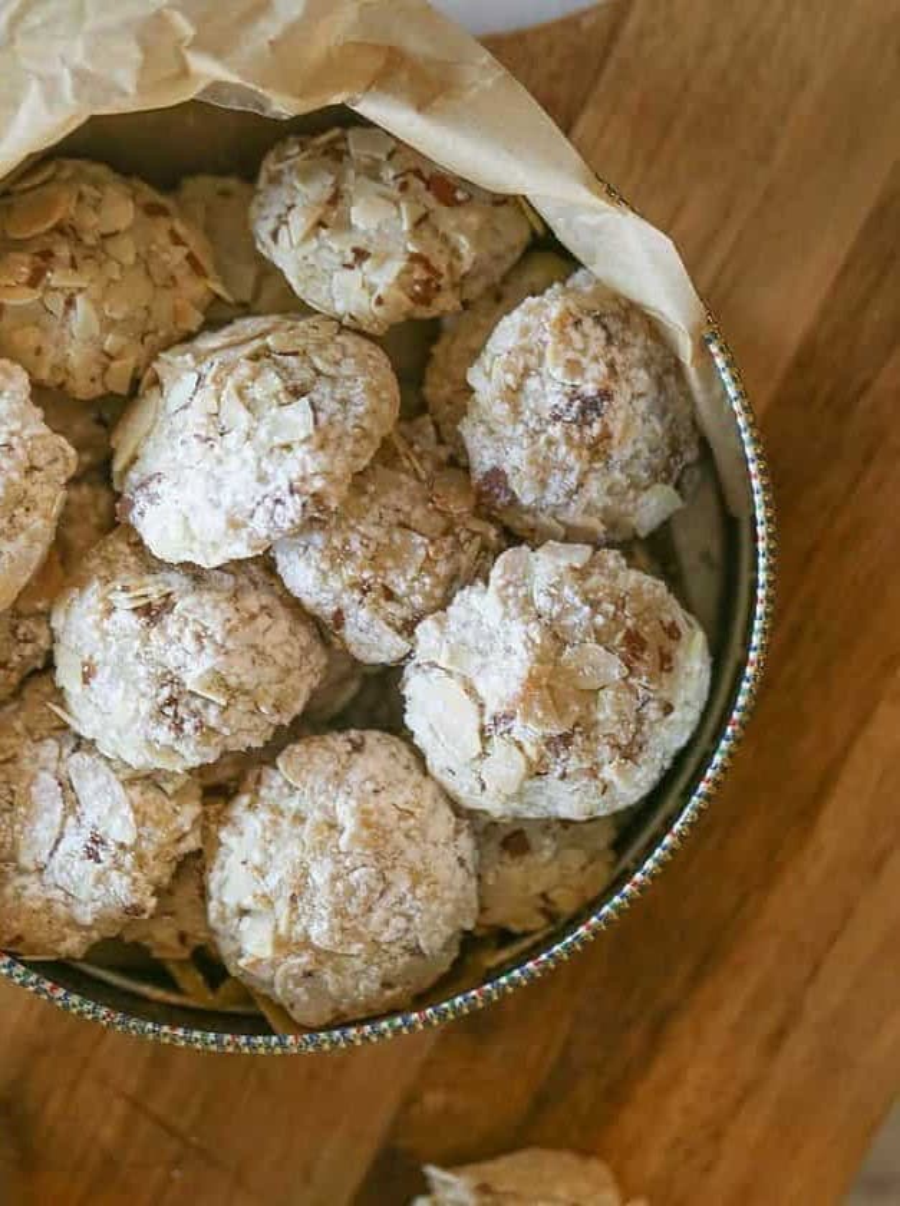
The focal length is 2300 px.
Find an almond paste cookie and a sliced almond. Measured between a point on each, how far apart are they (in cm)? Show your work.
Almond paste cookie: pixel (556, 685), depth ≈ 36.4 cm
Sliced almond: pixel (447, 714), depth ≈ 36.9 cm
Difference across the image ≈ 1.8 cm
Depth difference = 36.9 − 36.4 = 0.5 cm
Distance = √(difference across the image² + depth difference²) = √(1.8² + 0.5²) = 1.9 cm
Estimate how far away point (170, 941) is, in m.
0.39
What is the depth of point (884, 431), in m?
0.41
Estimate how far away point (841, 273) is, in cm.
40.3
